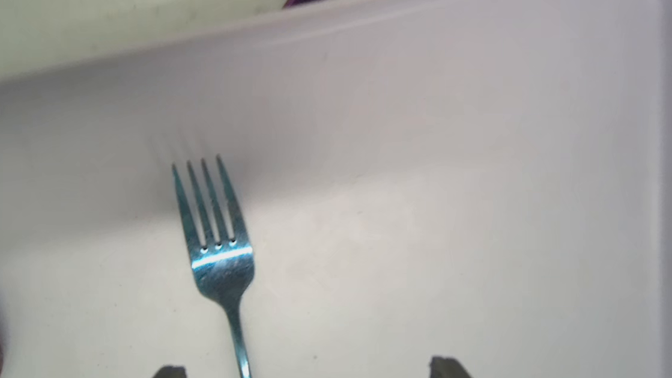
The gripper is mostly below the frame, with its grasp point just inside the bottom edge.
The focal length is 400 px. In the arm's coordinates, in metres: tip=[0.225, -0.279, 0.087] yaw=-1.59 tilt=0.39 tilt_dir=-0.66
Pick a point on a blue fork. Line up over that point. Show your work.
Blue fork: at (221, 257)
Where the gripper would land: (240, 260)
Gap right in the picture ~ -0.007 m
Gap up in the picture ~ 0.001 m
Picture right, in the arm's axes = (cos(yaw), sin(yaw)) = (cos(-1.59), sin(-1.59)) = (-0.019, -1.000)
Picture up, in the arm's axes = (-sin(yaw), cos(yaw)) = (1.000, -0.019)
Move = gap right * picture right + gap up * picture up = -0.007 * (-0.019, -1.000) + 0.001 * (1.000, -0.019) = (0.001, 0.007) m
Goal = tip + move = (0.225, -0.279) + (0.001, 0.007) = (0.226, -0.272) m
Distance to move = sqrt(0.001**2 + 0.007**2) = 0.007 m
Lined up before moving (within 0.02 m)? 0.007 < 0.02, so yes
